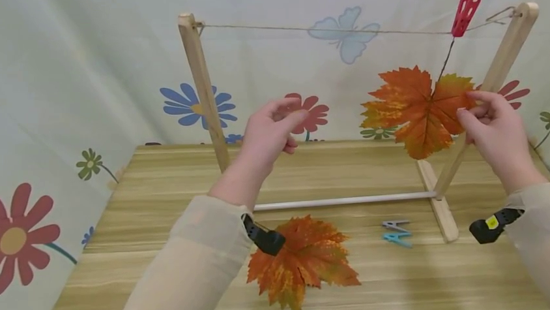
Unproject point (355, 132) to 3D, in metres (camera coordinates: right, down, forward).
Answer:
(0.201, -0.061, 0.781)

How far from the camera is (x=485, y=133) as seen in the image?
0.365 meters

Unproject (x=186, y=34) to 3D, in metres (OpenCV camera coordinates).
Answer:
(-0.092, -0.140, 0.350)

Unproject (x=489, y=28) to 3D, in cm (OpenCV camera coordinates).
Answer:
(37.4, -24.7, 50.0)

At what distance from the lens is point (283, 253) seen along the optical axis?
0.607 metres

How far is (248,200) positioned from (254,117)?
12.6 cm

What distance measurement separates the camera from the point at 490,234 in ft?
1.212

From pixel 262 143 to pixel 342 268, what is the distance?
1.076ft

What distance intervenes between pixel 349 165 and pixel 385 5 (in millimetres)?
396

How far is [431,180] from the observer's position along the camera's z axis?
670mm

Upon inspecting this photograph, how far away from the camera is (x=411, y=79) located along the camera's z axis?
16.46 inches

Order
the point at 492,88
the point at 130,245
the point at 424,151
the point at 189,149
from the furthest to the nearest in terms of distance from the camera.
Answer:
the point at 189,149, the point at 130,245, the point at 424,151, the point at 492,88

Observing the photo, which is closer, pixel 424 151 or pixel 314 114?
pixel 424 151

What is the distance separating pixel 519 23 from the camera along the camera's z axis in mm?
324

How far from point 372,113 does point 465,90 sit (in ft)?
0.447

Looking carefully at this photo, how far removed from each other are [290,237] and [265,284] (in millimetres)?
95

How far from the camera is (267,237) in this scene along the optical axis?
0.402 m

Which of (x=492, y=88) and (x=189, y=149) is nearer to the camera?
(x=492, y=88)

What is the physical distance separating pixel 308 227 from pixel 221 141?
0.269 meters

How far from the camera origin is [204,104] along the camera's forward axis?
43.3 centimetres

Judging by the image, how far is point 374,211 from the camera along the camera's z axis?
25.66 inches

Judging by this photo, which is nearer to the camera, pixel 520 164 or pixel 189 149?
pixel 520 164

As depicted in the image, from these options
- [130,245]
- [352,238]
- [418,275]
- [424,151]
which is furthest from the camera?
[130,245]
